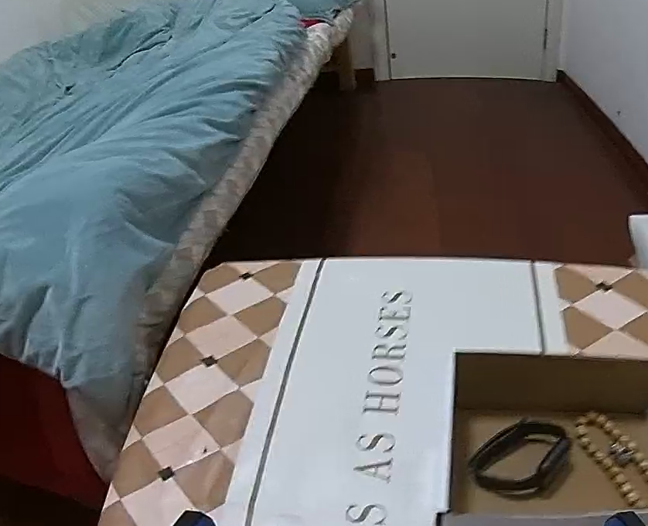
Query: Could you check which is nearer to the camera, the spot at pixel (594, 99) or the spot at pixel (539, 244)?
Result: The spot at pixel (539, 244)
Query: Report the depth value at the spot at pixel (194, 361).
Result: 44.6 centimeters
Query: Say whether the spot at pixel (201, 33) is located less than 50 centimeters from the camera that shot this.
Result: Nope
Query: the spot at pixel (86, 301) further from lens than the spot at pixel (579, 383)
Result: Yep
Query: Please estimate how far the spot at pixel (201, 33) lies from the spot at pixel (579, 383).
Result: 132.6 centimeters
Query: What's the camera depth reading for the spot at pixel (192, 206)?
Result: 65.4 centimeters
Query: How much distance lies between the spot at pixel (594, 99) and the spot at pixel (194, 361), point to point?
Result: 203.4 centimeters
